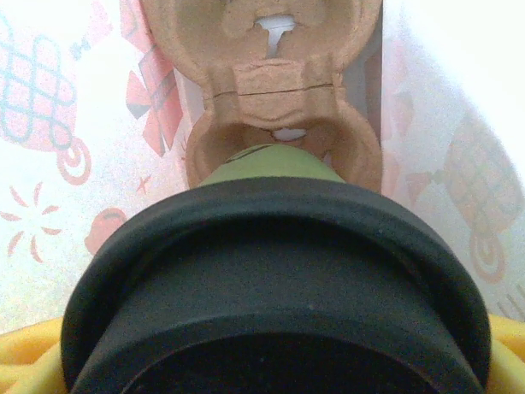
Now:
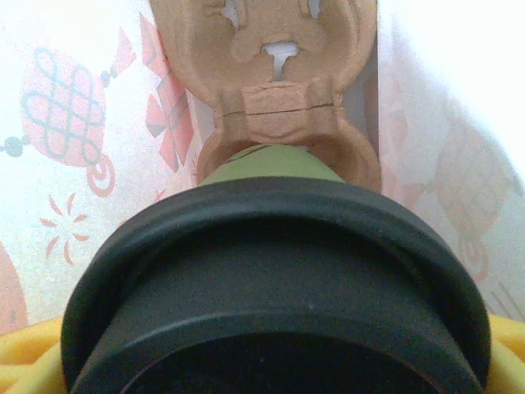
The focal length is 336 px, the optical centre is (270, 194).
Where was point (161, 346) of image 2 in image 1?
on the gripper
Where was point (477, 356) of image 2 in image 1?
on the gripper
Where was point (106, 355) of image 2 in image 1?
on the gripper
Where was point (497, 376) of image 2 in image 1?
on the gripper
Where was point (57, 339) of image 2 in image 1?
on the gripper
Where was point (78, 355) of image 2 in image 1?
on the gripper
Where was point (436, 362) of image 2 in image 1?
on the gripper
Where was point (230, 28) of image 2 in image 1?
out of view
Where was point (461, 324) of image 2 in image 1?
on the gripper
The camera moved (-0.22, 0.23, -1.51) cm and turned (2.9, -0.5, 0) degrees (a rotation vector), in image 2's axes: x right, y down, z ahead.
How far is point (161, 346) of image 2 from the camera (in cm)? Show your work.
Same point in image 1: it moves with the camera, so can't triangulate
Depth by eye ≈ 4.8 cm
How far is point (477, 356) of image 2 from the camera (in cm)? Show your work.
Same point in image 1: it moves with the camera, so can't triangulate
Depth by eye ≈ 6.4 cm
